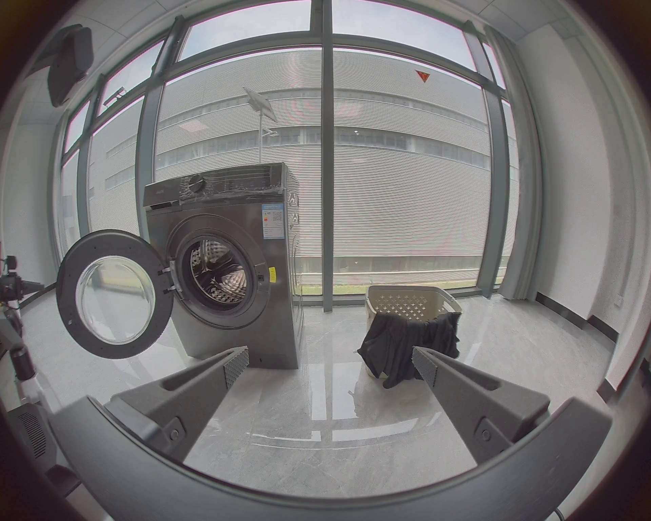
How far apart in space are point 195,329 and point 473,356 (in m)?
1.395

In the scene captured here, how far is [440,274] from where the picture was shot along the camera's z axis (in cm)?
135.7

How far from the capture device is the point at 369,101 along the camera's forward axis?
3.082 feet

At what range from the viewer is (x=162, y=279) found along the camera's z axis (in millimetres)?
514

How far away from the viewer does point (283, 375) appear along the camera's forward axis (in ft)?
2.280

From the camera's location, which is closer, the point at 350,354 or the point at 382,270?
the point at 350,354

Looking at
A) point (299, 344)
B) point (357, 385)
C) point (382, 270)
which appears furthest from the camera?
point (382, 270)

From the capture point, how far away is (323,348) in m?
0.874

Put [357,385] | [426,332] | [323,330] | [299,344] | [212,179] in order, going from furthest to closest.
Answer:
[323,330] > [299,344] > [357,385] > [426,332] > [212,179]

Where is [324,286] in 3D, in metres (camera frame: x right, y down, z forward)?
(-0.005, 0.169, 1.163)

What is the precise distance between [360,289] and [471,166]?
1400mm

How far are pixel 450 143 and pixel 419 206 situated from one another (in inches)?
23.59

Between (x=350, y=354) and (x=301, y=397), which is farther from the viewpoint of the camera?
(x=350, y=354)

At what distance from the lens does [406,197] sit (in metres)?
1.162

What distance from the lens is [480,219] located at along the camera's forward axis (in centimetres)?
122.6

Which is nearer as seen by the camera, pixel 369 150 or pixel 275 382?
pixel 275 382

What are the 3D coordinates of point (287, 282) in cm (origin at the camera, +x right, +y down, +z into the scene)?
(-13.2, 7.5, 59.0)

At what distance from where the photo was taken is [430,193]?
45.56 inches

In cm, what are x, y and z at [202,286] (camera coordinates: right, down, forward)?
(-53.9, 11.2, 67.2)

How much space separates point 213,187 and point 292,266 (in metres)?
0.384

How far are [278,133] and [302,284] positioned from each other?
1088 mm

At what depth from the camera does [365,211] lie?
1.183 m

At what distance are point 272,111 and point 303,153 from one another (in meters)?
0.383
